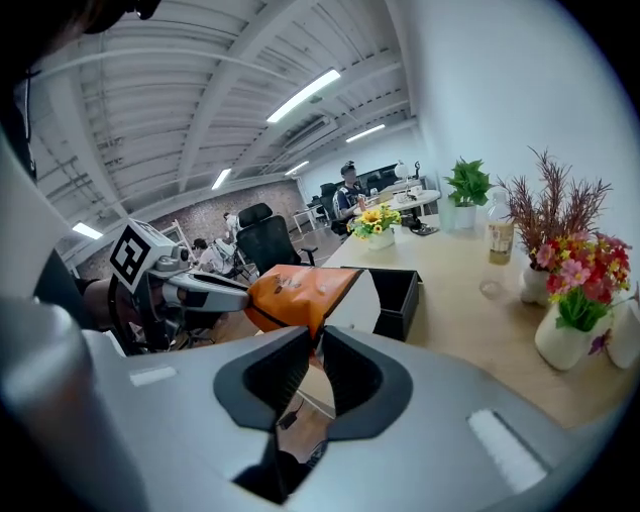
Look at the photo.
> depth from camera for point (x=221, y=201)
431.3 cm
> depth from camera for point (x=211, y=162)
295.9 cm
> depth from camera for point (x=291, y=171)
493.4 cm
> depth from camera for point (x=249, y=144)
314.2 cm
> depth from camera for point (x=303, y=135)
332.9 cm
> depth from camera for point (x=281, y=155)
416.4 cm
